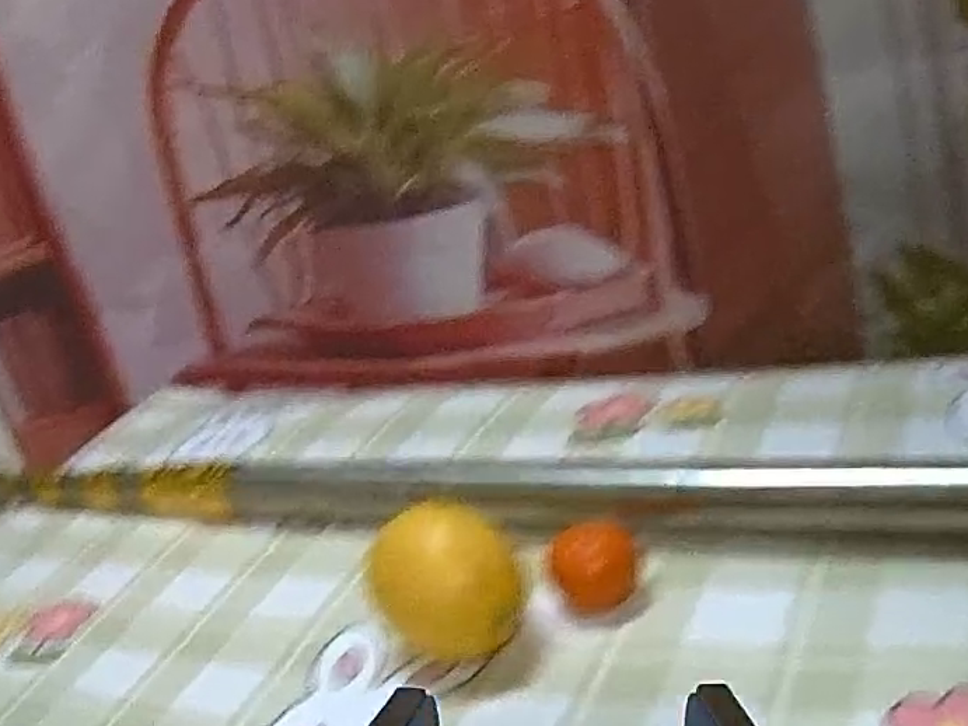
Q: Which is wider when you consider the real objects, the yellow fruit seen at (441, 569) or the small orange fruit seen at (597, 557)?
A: The yellow fruit.
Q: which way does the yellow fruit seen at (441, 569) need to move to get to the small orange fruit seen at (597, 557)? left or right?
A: Right.
